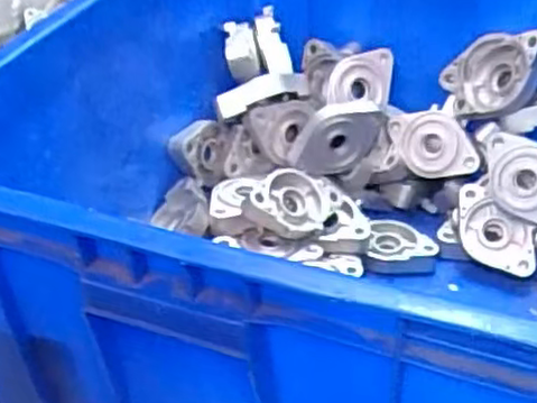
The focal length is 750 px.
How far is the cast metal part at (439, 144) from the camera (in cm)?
75.8
